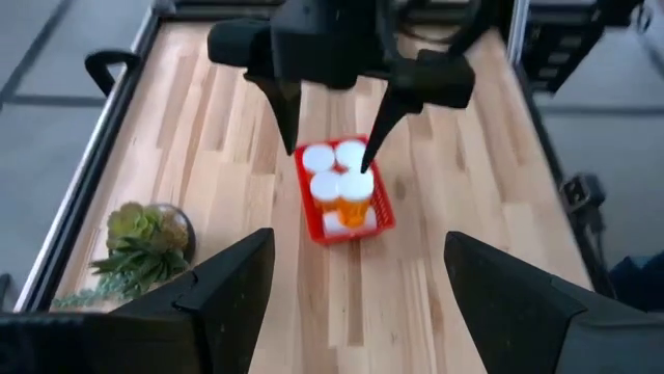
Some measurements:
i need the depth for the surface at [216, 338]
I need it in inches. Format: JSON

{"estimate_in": 2.5}

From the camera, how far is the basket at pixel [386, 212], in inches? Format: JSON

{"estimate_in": 17.8}

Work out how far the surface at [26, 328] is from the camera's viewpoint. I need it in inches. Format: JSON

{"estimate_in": 1.3}

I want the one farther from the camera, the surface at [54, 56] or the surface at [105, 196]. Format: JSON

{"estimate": "surface at [54, 56]"}

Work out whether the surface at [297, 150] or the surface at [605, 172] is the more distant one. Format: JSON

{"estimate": "surface at [605, 172]"}

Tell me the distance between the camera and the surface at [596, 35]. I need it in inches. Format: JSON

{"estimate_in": 29.5}

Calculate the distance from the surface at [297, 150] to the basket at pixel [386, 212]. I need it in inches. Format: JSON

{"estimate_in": 6.2}

